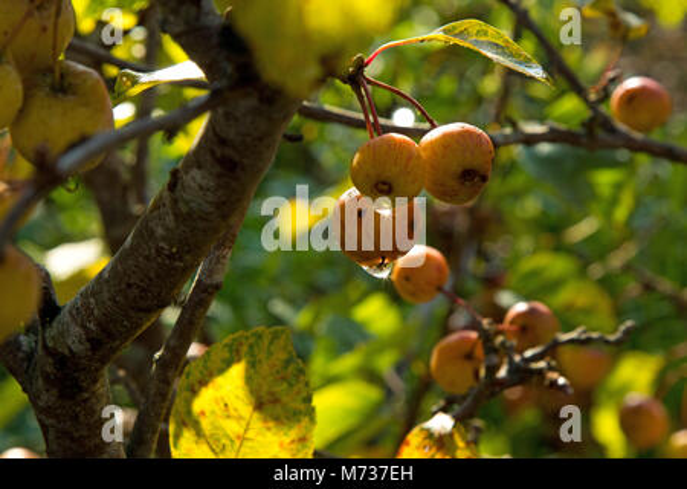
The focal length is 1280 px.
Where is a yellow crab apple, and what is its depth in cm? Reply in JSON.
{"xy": [373, 229], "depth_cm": 39.8}
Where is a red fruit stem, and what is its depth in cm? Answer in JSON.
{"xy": [405, 98], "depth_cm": 41.3}
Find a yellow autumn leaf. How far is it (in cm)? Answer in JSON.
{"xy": [481, 45], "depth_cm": 39.5}
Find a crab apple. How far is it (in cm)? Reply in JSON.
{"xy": [61, 113], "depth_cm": 33.6}
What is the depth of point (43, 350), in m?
0.39
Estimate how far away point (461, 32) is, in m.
0.40
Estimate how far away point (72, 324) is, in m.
0.38
